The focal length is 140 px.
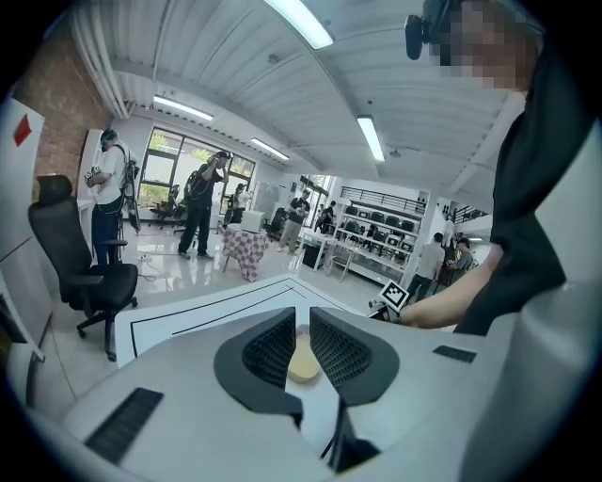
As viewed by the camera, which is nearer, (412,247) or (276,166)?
(412,247)

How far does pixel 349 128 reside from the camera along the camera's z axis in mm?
2280

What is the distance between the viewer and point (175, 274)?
1.59 metres

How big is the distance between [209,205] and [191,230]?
1.702 ft

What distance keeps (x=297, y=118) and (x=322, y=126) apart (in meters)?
0.52

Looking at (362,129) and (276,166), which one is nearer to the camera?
(362,129)

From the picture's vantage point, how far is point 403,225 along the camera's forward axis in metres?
3.04

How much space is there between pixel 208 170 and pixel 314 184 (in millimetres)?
4440

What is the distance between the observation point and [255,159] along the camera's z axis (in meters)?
4.92

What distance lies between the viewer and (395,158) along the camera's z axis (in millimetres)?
2722

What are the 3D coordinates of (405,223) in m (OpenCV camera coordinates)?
(2.485, -0.360, 3.011)

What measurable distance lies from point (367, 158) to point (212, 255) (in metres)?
4.26

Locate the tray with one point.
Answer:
[302, 361]

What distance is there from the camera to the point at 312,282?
2757 millimetres

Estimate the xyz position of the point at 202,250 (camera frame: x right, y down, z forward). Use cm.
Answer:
(-185.3, 23.0, 231.0)

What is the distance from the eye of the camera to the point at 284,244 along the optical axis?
4.10 meters

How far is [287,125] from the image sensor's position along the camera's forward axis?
2.69 meters

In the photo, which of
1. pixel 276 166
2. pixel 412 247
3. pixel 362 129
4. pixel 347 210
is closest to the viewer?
pixel 362 129
